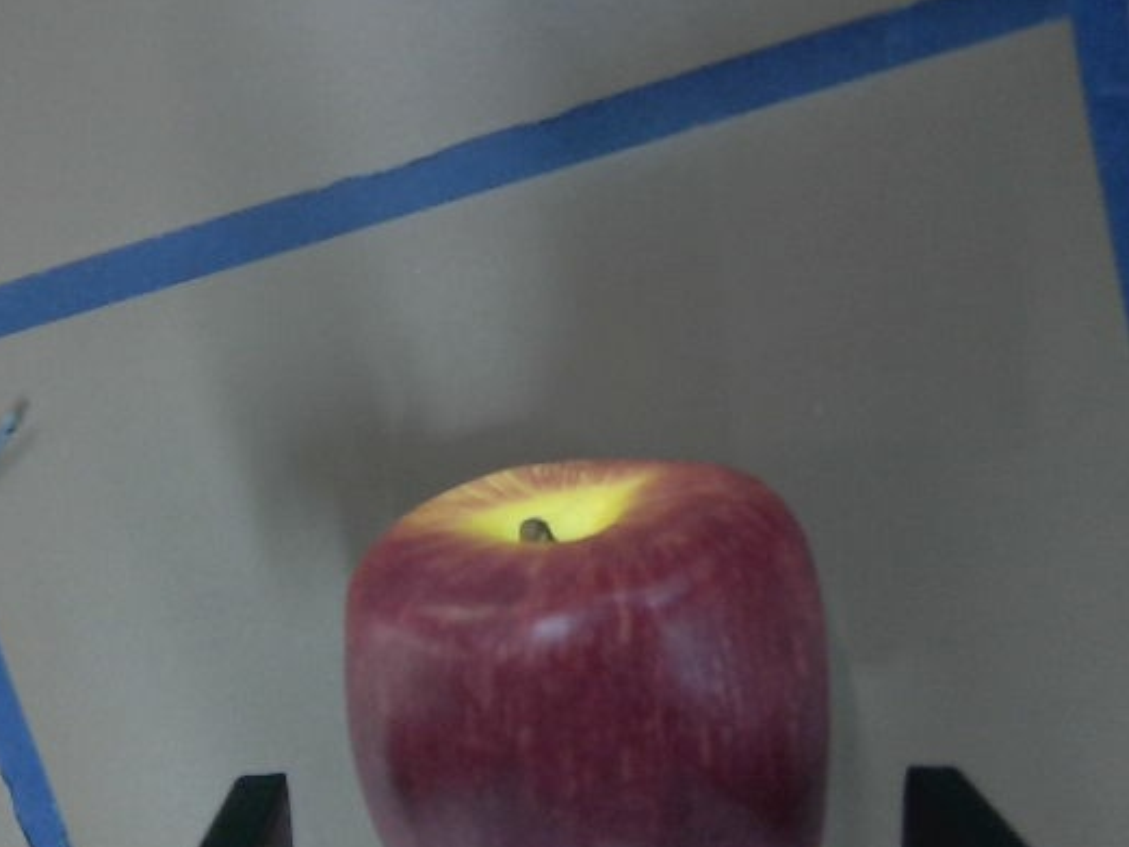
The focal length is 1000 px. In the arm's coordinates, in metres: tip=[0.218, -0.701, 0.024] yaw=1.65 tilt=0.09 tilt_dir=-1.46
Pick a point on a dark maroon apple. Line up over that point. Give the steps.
Dark maroon apple: at (586, 657)
Going straight down, the gripper lands at: (590, 793)
Offset right in the image ≈ -0.001 m
Offset up in the image ≈ 0.025 m
Image right, in the arm's axes = (cos(yaw), sin(yaw)) = (cos(1.65), sin(1.65)) = (-0.079, 0.997)
Image up, in the arm's axes = (-sin(yaw), cos(yaw)) = (-0.997, -0.079)
Move = offset right * image right + offset up * image up = -0.001 * (-0.079, 0.997) + 0.025 * (-0.997, -0.079) = (-0.025, -0.003) m
New position = tip + move = (0.218, -0.701) + (-0.025, -0.003) = (0.193, -0.704) m
Distance to move = sqrt((-0.025)^2 + (-0.003)^2) = 0.025 m
Lined up before moving (within 0.02 m)? 0.025 >= 0.02, so no
